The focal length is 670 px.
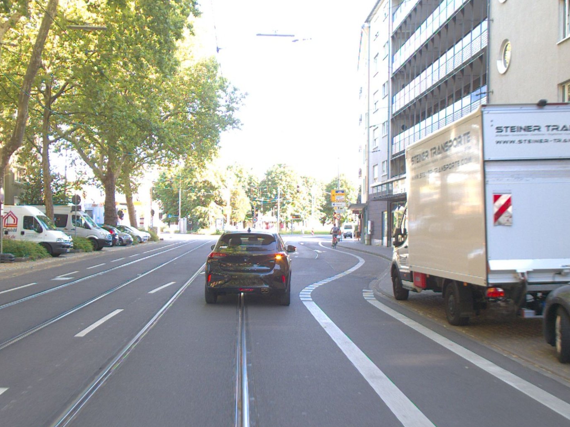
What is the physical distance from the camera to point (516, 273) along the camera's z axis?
9373 mm

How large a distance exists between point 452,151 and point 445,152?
367 millimetres

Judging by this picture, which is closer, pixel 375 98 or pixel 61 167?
pixel 375 98

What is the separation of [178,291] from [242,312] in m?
3.76

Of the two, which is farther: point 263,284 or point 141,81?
point 141,81

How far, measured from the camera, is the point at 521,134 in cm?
944

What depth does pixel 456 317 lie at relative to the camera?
11134mm

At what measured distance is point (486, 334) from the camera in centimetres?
1003

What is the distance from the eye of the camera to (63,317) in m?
10.9

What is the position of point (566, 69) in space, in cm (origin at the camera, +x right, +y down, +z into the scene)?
(920, -449, 2237)

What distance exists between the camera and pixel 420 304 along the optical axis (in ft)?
45.7

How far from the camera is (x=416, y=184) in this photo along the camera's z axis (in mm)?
13062

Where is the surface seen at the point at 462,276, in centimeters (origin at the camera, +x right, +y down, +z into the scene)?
(275, 94, 1052)

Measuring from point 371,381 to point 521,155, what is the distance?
170 inches

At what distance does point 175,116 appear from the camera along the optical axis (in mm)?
51902

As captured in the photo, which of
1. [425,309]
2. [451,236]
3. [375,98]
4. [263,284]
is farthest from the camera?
[375,98]

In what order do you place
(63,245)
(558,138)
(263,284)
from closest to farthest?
(558,138) < (263,284) < (63,245)

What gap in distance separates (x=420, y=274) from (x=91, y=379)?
8181 mm

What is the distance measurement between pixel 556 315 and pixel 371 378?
9.79ft

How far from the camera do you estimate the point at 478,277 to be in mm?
9825

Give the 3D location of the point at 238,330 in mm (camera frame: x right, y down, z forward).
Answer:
(-690, 1639, 9810)

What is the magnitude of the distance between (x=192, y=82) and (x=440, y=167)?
4467 centimetres

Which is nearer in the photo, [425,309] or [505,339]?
[505,339]
